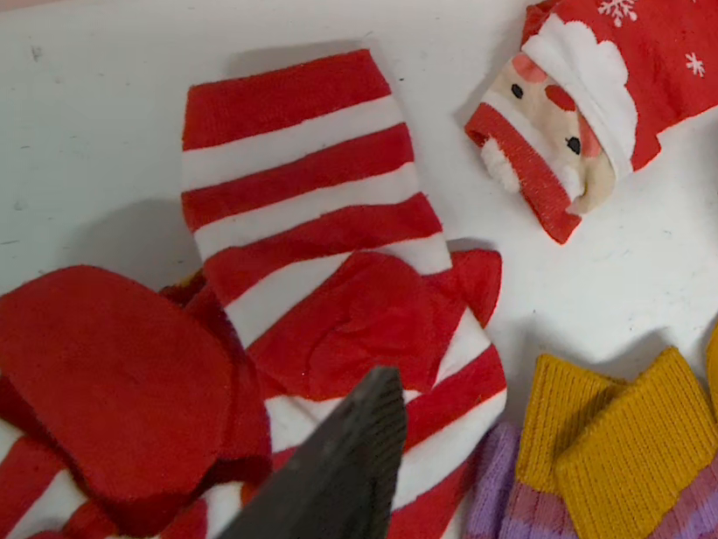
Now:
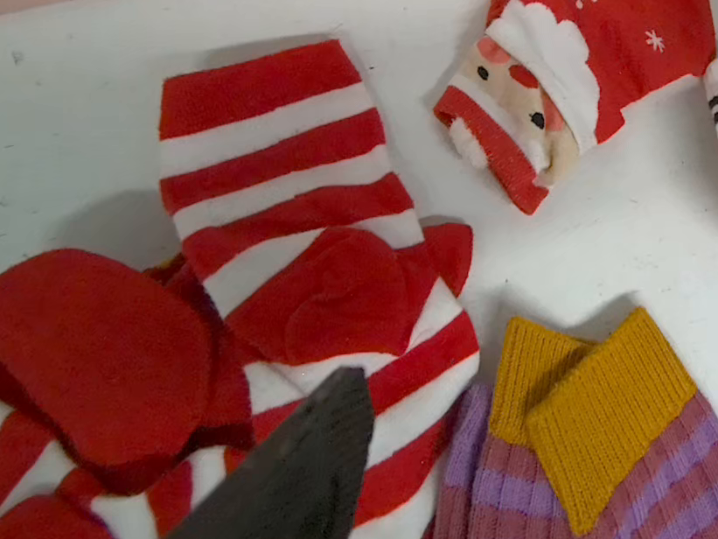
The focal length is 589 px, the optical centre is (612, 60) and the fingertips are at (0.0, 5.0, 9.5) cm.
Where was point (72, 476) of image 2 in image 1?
[82, 511]
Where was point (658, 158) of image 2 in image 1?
[694, 188]
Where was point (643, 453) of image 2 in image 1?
[673, 503]
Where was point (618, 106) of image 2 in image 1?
[655, 131]
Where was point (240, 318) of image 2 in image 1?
[262, 347]
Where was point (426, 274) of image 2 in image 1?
[454, 304]
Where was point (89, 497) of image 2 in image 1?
[100, 537]
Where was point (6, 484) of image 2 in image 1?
[13, 514]
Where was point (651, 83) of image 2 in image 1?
[690, 108]
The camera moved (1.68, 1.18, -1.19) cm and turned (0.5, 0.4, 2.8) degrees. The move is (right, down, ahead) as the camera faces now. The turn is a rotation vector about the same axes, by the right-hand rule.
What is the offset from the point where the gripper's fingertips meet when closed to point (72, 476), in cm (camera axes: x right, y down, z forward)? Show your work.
Match in image 1: (82, 511)
Lens distortion: small
With the camera's turn undone = (82, 511) rotated by (-0.5, -0.4, -2.8) degrees = (94, 548)
Disparity in y = 548 − 476 = 72 px
Pixels from centre = 548 − 60 = 488 px
Depth = (focal length × move down − pixels from centre × move ahead) / disparity = (589 × 1.18 − 488 × (-1.19)) / 72 = (695.02 − (-580.72)) / 72 = 1275.74 / 72 = 17.7 cm
Right of the camera ≈ -16.3 cm
Down from the camera ≈ 11.7 cm
From the fingertips = (right, down, depth) − fingertips = (-16.3, 11.7, 17.7) − (0.0, 5.0, 9.5) = (-16.3, 6.7, 8.2) cm
Between the fingers? no
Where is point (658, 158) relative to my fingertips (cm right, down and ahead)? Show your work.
Match in image 1: (694, 188)
Lens distortion: small
With the camera's turn undone = (694, 188) rotated by (-0.5, -0.4, -2.8) degrees = (696, 189)
Disparity in x = 696 − 658 = 38 px
Pixels from centre = 696 − 612 = 84 px
Depth = (focal length × move right − pixels from centre × move ahead) / disparity = (589 × 1.68 − 84 × (-1.19)) / 38 = (989.52 − (-99.96)) / 38 = 1089.48 / 38 = 28.7 cm
Right of the camera ≈ 2.3 cm
Down from the camera ≈ 4.5 cm
From the fingertips = (right, down, depth) − fingertips = (2.3, 4.5, 28.7) − (0.0, 5.0, 9.5) = (2.3, -0.5, 19.2) cm
Between the fingers? no
